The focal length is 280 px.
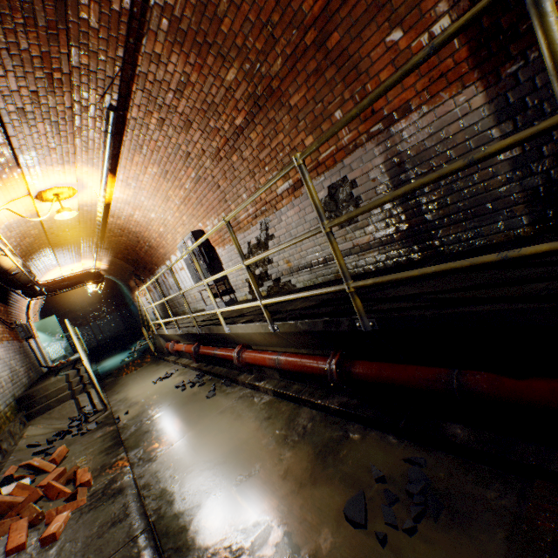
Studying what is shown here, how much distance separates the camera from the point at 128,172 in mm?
5930

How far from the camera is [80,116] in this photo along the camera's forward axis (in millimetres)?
4340

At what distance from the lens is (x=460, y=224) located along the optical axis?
2611 mm

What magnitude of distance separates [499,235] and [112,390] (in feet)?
29.8

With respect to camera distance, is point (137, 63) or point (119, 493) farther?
point (137, 63)

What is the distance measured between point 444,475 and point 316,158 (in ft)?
10.8

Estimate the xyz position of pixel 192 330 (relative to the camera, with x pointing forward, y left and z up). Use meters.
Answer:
(5.47, 1.70, -1.02)

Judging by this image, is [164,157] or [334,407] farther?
[164,157]

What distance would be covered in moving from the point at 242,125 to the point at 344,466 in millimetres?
4172

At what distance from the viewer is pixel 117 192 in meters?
6.78

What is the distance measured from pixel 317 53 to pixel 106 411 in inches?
269

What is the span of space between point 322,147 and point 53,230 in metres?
8.25

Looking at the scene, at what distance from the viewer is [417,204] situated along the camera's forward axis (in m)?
2.83

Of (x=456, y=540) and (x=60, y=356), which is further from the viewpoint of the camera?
(x=60, y=356)

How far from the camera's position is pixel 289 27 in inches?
111

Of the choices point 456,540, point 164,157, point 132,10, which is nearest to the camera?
point 456,540

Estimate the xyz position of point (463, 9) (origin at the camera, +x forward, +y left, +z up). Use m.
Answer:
(2.04, -1.35, 1.97)

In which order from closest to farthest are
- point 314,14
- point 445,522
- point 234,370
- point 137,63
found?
point 445,522 < point 314,14 < point 137,63 < point 234,370

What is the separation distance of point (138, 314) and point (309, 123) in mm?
17985

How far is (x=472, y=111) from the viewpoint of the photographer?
2.24m

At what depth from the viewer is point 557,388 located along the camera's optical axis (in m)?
1.37

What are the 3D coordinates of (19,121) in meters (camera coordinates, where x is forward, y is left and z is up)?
(3.86, 3.59, 2.18)

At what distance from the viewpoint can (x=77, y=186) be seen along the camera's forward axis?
6.11m
